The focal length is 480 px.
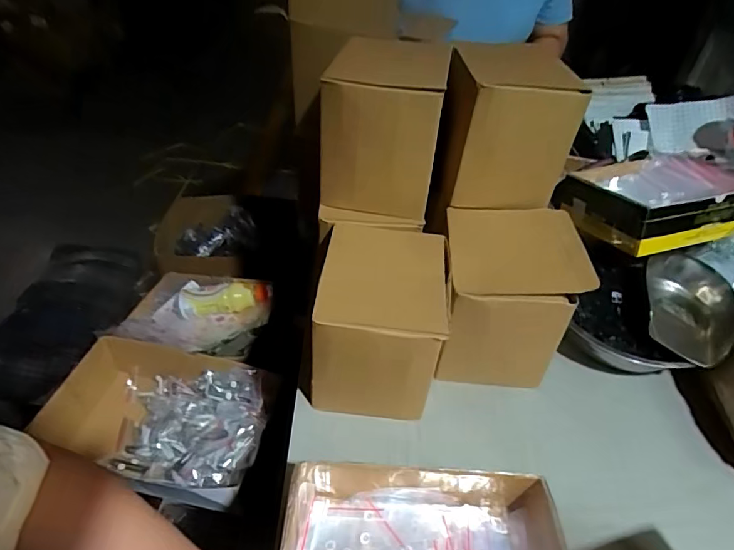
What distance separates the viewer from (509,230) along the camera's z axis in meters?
0.634

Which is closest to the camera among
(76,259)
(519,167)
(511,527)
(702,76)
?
(511,527)

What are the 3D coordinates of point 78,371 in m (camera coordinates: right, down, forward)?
(-0.485, 0.162, 0.807)

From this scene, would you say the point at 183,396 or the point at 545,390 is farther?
the point at 183,396

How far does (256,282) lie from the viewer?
105.3 cm

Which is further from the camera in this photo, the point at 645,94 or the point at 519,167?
the point at 645,94

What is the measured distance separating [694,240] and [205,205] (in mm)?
1205

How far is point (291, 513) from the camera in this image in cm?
43.1

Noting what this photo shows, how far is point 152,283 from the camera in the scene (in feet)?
3.834

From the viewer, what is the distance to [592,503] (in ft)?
1.724

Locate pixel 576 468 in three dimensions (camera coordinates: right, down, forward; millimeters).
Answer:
(246, 227, 554)

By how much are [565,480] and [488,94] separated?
44.5cm

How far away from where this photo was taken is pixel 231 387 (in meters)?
0.818

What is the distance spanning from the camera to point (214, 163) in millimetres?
2417

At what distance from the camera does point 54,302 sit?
1.001 m

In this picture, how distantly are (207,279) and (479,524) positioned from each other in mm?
850

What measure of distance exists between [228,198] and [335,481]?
1.088m

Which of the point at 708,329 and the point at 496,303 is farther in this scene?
the point at 708,329

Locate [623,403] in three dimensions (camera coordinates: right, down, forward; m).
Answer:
(0.345, 0.172, 0.633)

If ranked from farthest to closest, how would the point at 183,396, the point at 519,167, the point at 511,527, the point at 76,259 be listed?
the point at 76,259
the point at 183,396
the point at 519,167
the point at 511,527

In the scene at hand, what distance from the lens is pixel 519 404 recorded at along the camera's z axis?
604 millimetres

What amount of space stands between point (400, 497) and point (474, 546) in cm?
8.5

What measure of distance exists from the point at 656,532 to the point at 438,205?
45.5 centimetres
